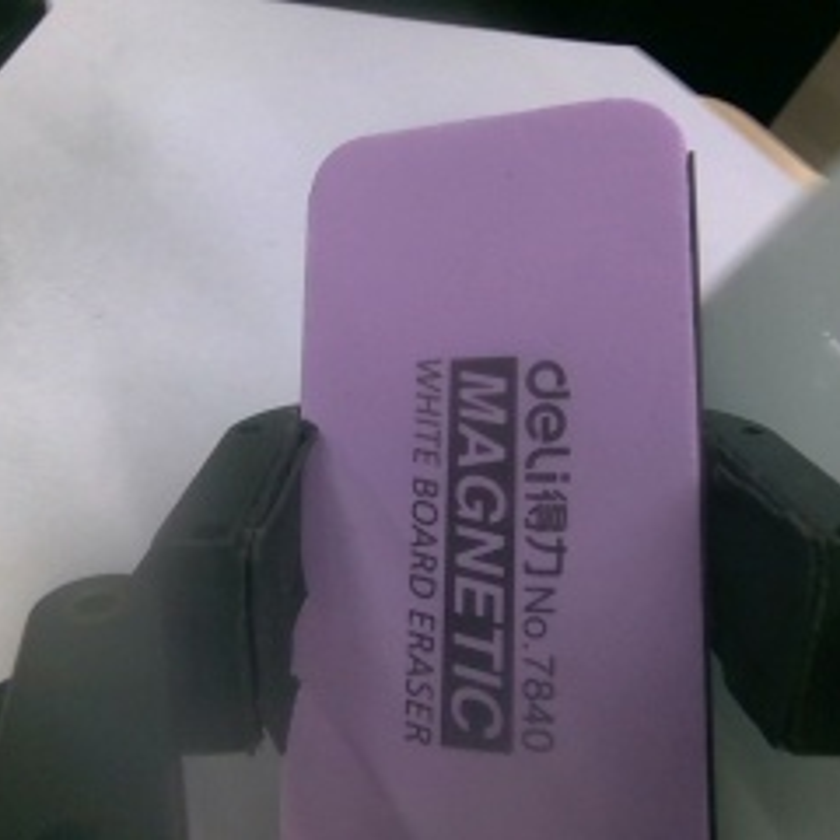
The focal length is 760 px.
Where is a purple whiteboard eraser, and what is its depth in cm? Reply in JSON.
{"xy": [498, 722], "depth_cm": 7.5}
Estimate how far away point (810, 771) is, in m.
0.086
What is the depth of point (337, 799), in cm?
8.0
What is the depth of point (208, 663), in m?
0.069
